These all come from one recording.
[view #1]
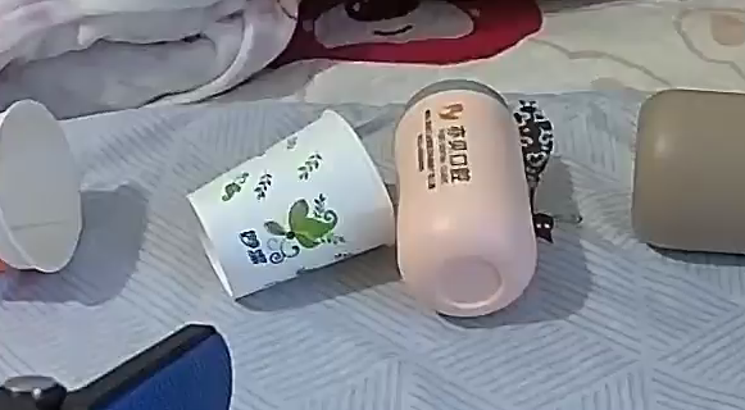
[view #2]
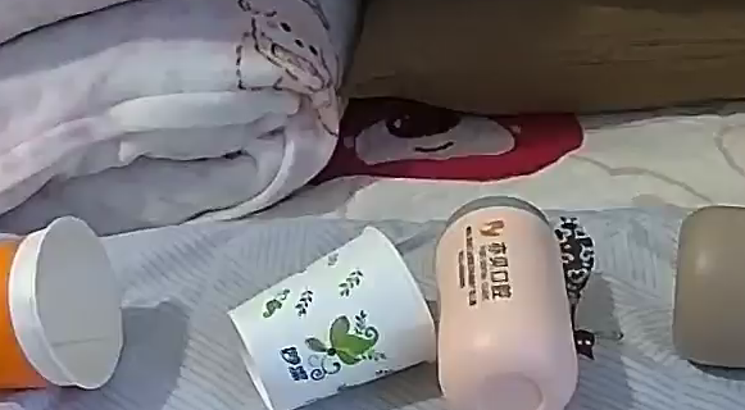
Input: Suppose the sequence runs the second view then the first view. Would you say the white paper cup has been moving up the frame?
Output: yes
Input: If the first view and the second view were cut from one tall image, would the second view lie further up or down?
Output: up
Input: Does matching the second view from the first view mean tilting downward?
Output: no
